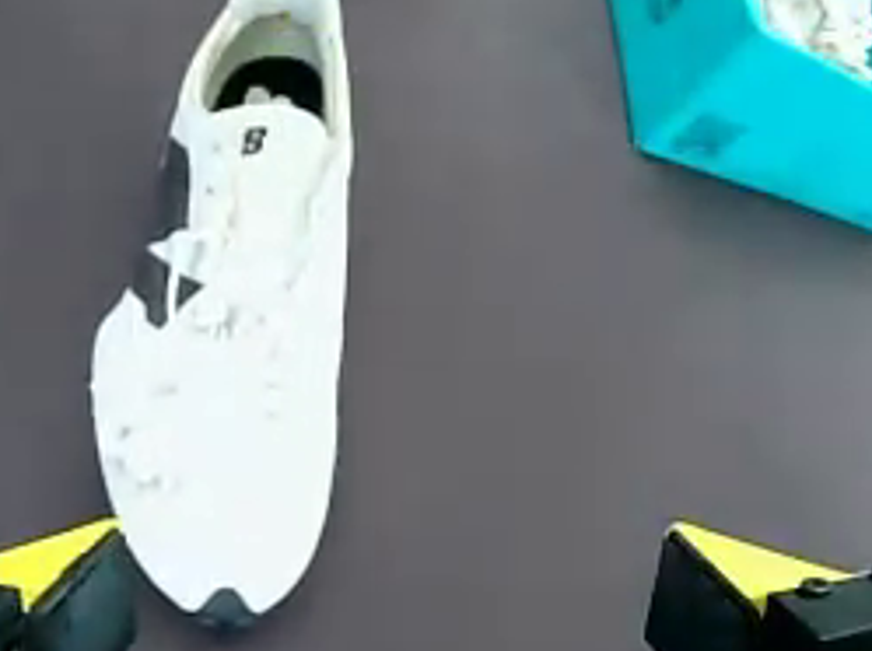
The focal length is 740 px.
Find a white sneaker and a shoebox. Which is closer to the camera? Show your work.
White sneaker: at (218, 351), depth ≈ 27.8 cm
Shoebox: at (740, 106), depth ≈ 45.0 cm
Comparison: 27.8 < 45.0
Closer: white sneaker
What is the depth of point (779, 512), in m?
0.414
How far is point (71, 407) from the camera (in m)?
0.316
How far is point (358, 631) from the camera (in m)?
0.312
